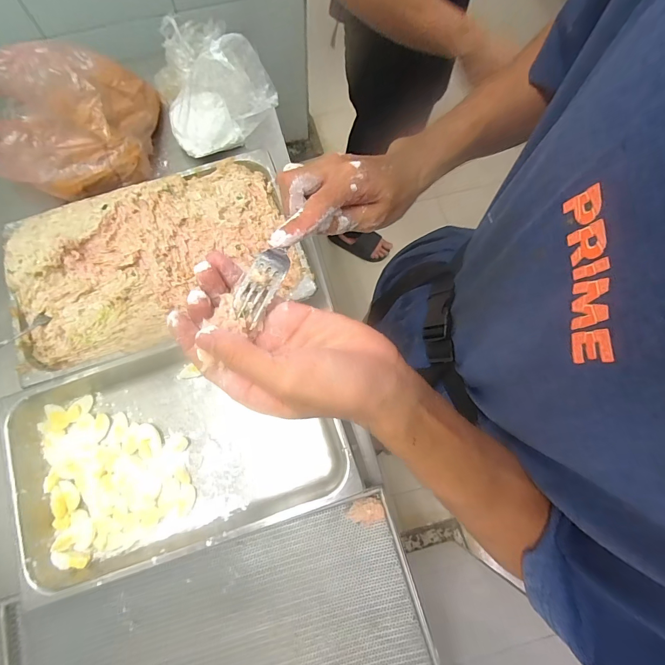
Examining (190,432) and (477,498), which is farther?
(190,432)

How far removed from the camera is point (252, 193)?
702 mm

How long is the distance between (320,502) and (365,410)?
37.4cm

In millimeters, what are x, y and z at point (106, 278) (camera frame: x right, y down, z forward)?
(-405, -97, 608)

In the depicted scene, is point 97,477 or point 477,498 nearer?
point 477,498

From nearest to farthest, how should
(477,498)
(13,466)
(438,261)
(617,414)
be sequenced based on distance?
(617,414) → (477,498) → (438,261) → (13,466)

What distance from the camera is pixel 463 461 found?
268mm

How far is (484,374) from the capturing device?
330mm

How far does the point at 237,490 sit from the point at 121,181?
66.0cm

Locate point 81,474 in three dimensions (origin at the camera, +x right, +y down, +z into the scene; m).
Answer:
(-0.434, 0.245, 0.579)

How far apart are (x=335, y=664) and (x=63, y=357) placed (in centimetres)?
65.9

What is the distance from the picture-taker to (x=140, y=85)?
0.75 metres

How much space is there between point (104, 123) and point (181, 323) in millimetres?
668

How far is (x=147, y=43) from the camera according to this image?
124.0cm

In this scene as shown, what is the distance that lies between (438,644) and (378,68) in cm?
140.7

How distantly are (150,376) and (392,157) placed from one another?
542 mm

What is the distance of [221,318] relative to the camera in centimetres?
22.9

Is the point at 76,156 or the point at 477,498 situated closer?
the point at 477,498

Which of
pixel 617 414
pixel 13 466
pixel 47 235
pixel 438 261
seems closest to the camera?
pixel 617 414

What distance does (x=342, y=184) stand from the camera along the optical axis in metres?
0.29

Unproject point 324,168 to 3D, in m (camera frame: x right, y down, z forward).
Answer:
(-0.008, -0.137, 0.301)

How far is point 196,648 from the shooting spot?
0.53m

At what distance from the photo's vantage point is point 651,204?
176 millimetres
